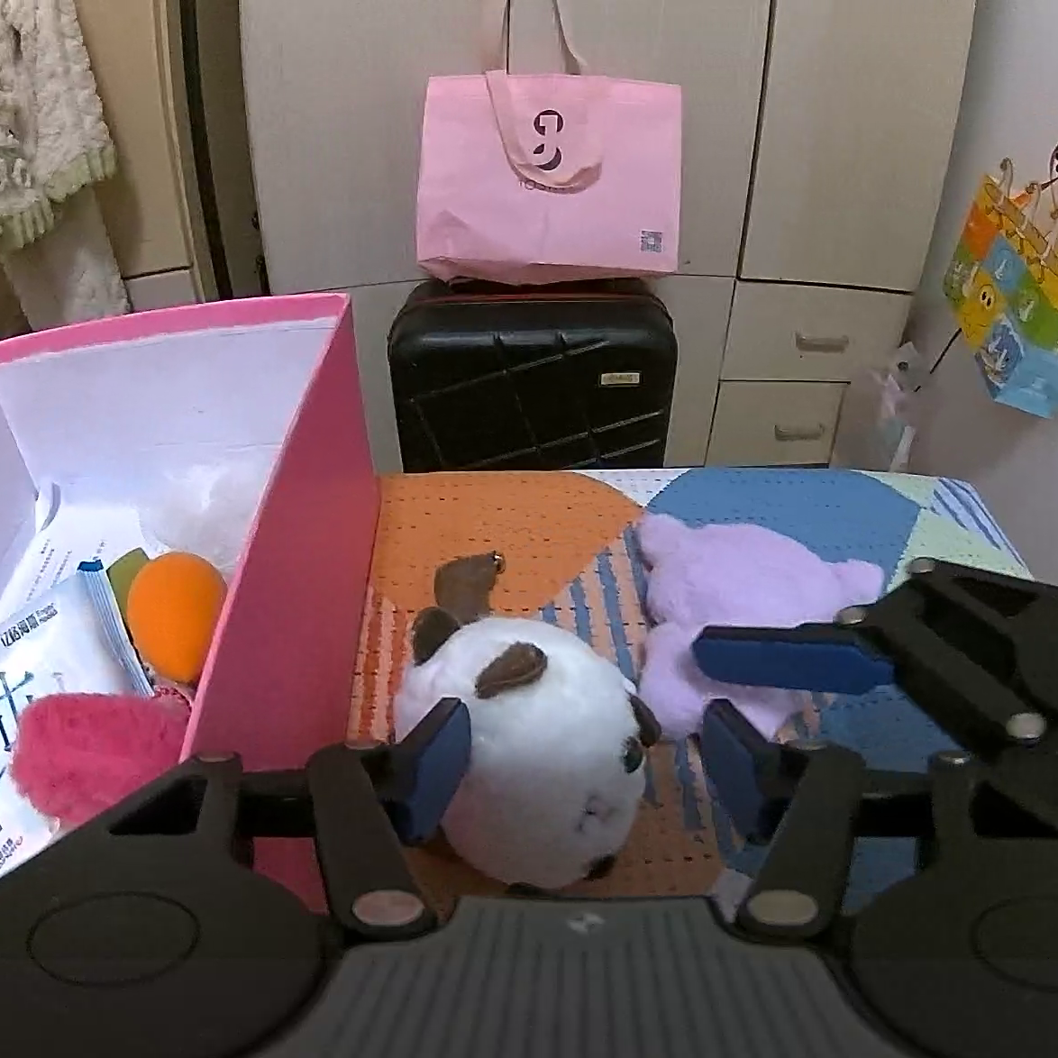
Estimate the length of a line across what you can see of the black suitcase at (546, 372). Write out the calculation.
Real span ≈ 34.8 cm
Opposite edges: (391, 376), (676, 370)
Span in the image = sqrt((676 - 391)^2 + (376 - 370)^2) = 285 px
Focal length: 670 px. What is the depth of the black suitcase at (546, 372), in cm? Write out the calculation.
Depth = focal length * real span / span in the image = 670 * 34.8 / 285 = 81.8 cm
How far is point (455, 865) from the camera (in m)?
0.194
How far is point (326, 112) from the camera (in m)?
0.694
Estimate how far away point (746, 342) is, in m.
1.052
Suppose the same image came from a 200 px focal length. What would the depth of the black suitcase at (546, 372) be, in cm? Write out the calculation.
Depth = focal length * real span / span in the image = 200 * 34.8 / 285 = 24.4 cm
